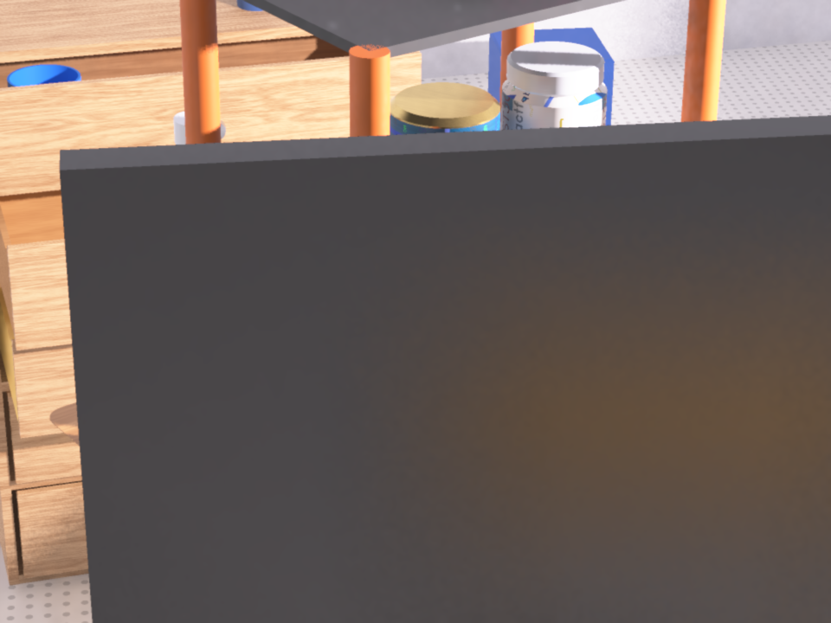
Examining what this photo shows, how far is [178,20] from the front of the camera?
2673 mm

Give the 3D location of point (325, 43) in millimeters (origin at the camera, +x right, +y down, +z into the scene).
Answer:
(-121, -361, 2859)

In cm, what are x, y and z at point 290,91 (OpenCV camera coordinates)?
(-15.3, -26.9, 259.3)

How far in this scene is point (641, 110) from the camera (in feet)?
14.756

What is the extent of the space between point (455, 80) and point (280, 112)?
2.080 m

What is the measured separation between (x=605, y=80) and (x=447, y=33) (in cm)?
287.9

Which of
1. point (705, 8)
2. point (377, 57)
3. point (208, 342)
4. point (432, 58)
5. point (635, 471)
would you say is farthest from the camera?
point (432, 58)

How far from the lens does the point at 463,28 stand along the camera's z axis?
3.701ft

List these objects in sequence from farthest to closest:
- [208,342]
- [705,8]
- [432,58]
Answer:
[432,58] > [705,8] > [208,342]

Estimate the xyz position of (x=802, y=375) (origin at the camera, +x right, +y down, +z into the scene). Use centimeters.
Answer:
(16.2, 2.7, 88.8)

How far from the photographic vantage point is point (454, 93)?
1253 millimetres

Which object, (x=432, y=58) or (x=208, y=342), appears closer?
(x=208, y=342)

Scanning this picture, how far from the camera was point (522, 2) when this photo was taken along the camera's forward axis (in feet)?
3.830

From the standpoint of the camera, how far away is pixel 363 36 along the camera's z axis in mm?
1115

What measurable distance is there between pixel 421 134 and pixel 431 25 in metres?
0.308

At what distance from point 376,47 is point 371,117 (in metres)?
0.036

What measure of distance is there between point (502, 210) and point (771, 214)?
0.361ft

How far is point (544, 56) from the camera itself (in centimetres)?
125.8

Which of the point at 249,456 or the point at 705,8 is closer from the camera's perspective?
the point at 249,456

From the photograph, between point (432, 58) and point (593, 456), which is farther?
point (432, 58)

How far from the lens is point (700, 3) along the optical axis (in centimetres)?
122.2

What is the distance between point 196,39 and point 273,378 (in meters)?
0.423

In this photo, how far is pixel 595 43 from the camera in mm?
4027
